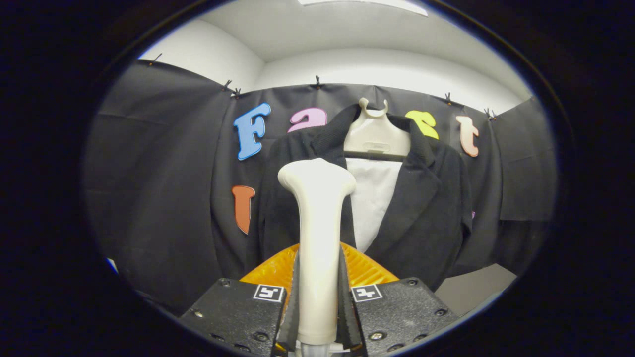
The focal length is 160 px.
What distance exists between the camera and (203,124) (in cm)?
63.5

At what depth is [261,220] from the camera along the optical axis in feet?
0.821

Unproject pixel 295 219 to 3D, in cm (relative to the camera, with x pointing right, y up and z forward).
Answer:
(-3.9, -6.5, 22.6)

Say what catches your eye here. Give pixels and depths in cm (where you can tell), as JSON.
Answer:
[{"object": "jacket", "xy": [426, 208], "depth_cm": 20.4}, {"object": "garment steamer", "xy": [317, 238], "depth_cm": 11.5}, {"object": "cream hanger", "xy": [375, 134]}]

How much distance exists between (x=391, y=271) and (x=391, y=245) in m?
0.061

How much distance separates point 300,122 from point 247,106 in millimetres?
411

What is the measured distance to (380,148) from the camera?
25.2 centimetres

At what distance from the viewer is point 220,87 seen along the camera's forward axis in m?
0.674

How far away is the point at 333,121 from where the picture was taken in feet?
0.821

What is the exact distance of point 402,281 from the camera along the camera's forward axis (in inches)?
2.46

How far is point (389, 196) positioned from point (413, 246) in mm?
105

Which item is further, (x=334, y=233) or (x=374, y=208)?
(x=374, y=208)

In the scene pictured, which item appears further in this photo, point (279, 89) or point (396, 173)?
point (279, 89)

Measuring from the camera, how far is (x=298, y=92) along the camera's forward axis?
2.619ft

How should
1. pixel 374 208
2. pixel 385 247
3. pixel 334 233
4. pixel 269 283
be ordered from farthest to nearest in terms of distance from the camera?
pixel 374 208
pixel 385 247
pixel 334 233
pixel 269 283

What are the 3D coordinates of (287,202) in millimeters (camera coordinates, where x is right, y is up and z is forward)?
(-51, -36, 233)

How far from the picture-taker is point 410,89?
0.716m

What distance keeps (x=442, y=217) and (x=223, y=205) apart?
92.0cm
